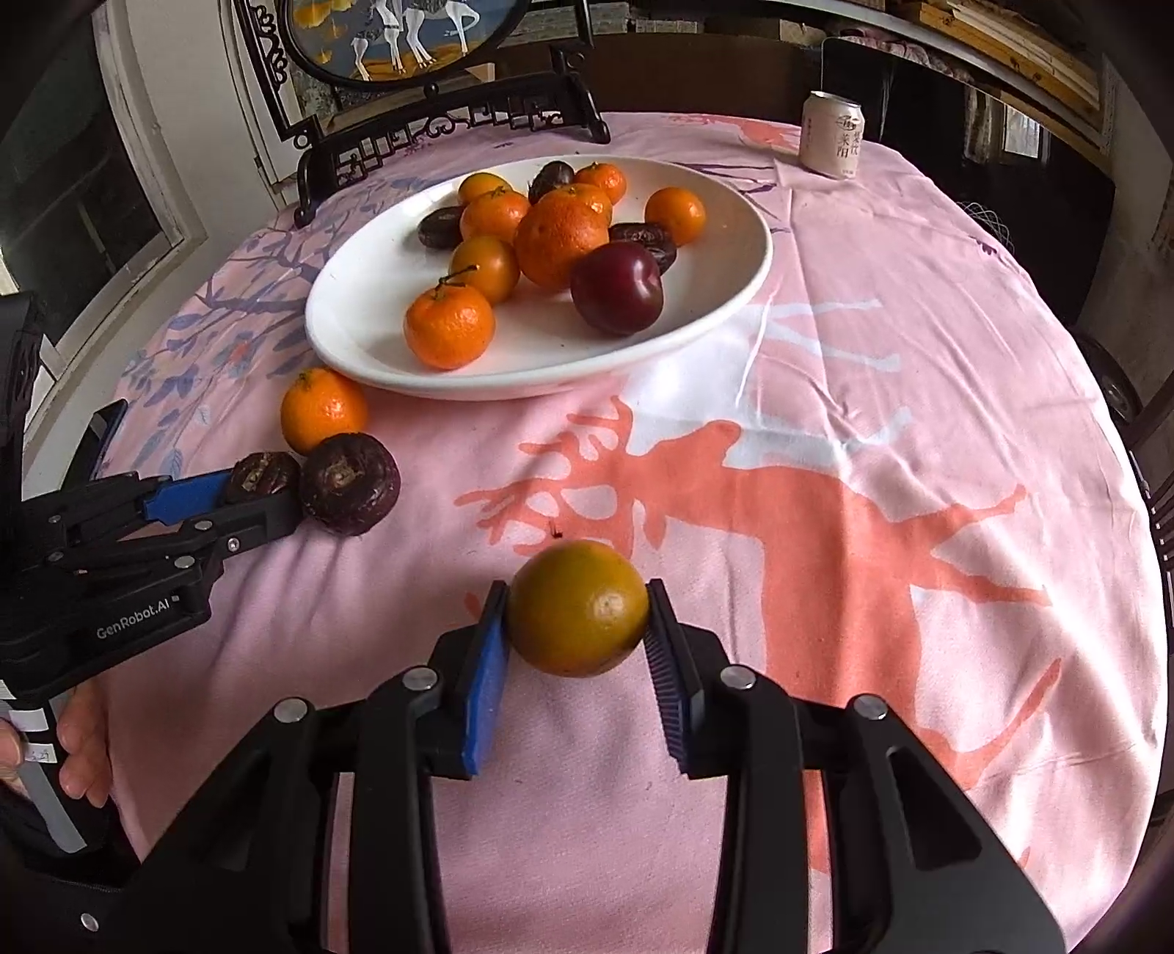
What is the distance between the wrinkled dark fruit @ (348, 485) and the orange @ (577, 607), measured point to point? Round it. -> 4 inches
quick check: the orange @ (577, 607) or the white plate closer to cam? -> the orange
Say the depth of the wrinkled dark fruit @ (348, 485). Round it. -> 6 inches
